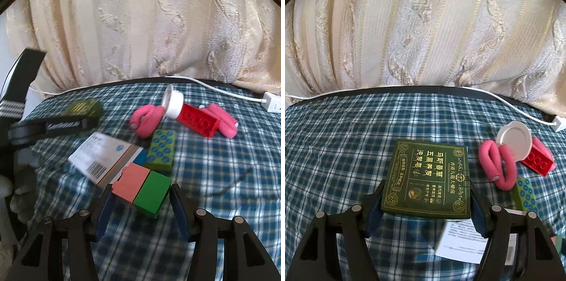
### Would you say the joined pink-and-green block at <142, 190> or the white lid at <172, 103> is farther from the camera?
The white lid.

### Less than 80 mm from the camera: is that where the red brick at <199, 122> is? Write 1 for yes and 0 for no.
0

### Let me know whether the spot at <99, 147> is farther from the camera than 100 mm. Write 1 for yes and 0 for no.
1

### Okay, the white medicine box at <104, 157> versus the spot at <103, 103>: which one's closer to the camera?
The white medicine box at <104, 157>.

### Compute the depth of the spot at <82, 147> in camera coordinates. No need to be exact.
185 mm.

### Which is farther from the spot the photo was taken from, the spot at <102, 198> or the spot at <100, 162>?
The spot at <100, 162>.

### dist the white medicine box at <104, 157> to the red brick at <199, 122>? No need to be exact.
143 mm.

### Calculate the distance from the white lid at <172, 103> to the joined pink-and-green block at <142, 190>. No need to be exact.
143 mm.

